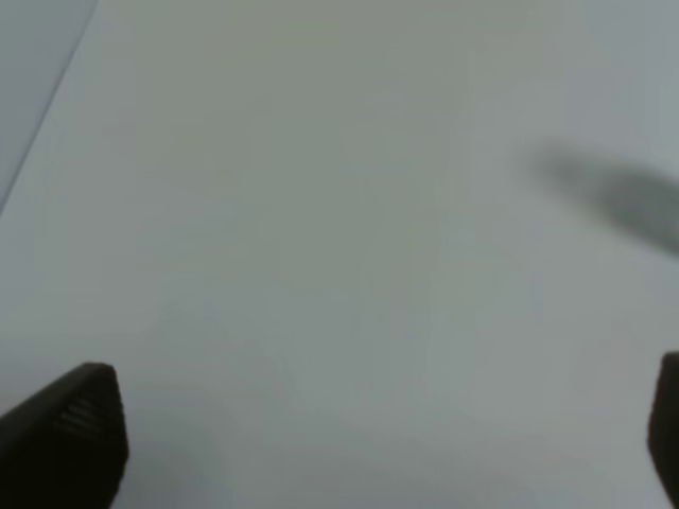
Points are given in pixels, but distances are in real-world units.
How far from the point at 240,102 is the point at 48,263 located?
0.19 meters

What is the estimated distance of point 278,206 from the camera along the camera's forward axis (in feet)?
1.44

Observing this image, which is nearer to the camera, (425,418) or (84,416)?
(84,416)

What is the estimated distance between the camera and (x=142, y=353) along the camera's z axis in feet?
1.21

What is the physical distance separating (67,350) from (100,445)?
0.922 ft

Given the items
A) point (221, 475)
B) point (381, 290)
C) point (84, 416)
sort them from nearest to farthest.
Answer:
point (84, 416) < point (221, 475) < point (381, 290)

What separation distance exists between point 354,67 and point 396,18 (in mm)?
76

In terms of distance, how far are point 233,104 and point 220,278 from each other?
0.552 feet

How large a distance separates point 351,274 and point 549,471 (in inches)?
6.23

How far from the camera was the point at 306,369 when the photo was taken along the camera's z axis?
36.2 centimetres

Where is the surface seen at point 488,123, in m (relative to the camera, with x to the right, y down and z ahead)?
(0.107, -0.101, 0.481)

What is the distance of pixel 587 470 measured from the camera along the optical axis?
12.79 inches

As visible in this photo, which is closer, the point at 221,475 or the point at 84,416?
the point at 84,416

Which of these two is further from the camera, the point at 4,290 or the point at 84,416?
the point at 4,290

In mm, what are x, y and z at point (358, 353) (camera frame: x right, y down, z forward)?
(7, 54, 367)

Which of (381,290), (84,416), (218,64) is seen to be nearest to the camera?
(84,416)

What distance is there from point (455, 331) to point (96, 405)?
28.4 centimetres

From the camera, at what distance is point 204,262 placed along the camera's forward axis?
410 millimetres

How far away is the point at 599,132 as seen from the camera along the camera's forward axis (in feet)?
1.55

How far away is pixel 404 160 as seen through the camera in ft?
1.51

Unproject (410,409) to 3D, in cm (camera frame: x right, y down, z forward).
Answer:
(3.5, 8.1, 34.6)

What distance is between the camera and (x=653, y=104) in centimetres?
49.0

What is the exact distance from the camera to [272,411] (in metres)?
0.35
